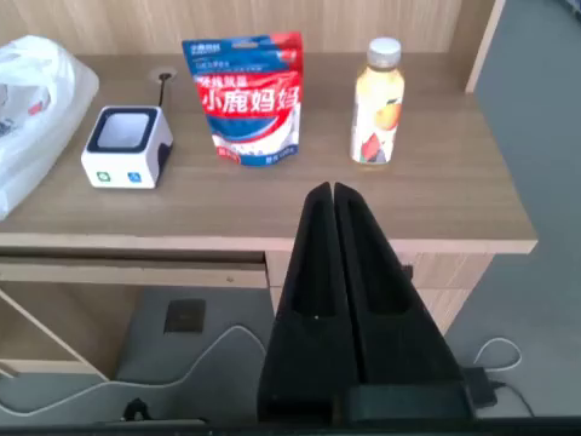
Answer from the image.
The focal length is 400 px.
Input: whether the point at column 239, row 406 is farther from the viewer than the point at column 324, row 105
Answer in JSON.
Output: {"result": true}
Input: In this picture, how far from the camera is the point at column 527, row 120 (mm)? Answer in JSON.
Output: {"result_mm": 1704}
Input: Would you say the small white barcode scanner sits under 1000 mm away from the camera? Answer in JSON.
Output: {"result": true}
